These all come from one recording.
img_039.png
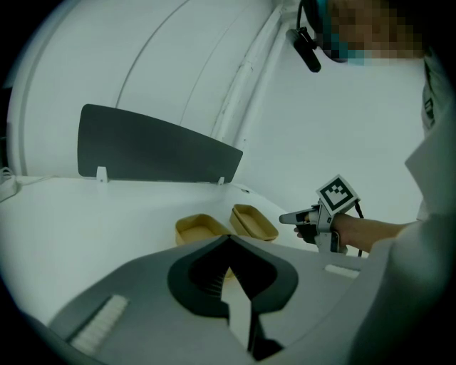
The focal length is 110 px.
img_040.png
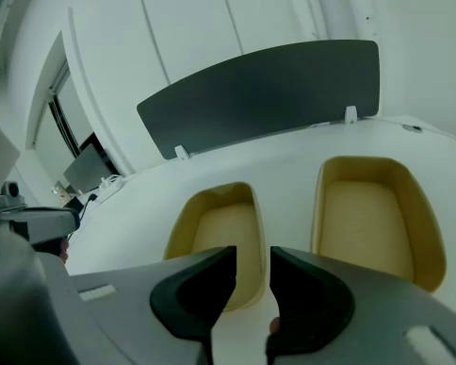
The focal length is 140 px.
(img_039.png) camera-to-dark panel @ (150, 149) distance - 34.1 centimeters
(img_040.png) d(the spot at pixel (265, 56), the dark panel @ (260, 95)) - 10.6 centimeters
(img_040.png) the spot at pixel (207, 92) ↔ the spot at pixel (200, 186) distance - 27.3 centimeters
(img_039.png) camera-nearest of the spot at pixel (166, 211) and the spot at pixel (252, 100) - The spot at pixel (166, 211)
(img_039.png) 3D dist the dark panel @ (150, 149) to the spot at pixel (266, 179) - 76.0 centimeters
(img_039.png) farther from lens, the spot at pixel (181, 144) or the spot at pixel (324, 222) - The spot at pixel (181, 144)
